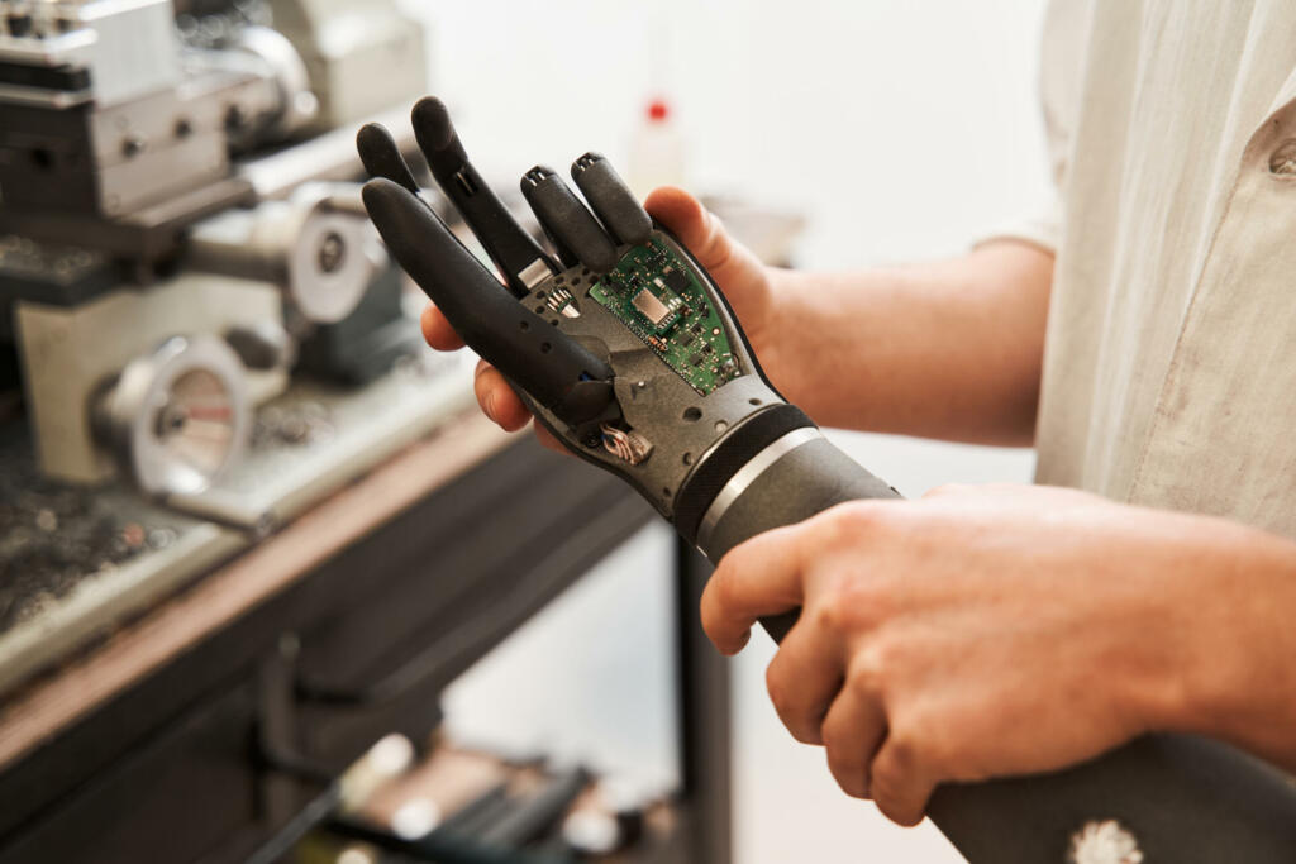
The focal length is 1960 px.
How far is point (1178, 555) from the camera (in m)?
0.665
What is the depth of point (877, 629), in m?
0.676
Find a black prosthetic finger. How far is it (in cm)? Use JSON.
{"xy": [489, 309], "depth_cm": 76.0}
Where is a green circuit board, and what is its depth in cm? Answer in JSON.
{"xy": [670, 315], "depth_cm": 80.1}
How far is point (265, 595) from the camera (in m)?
1.089
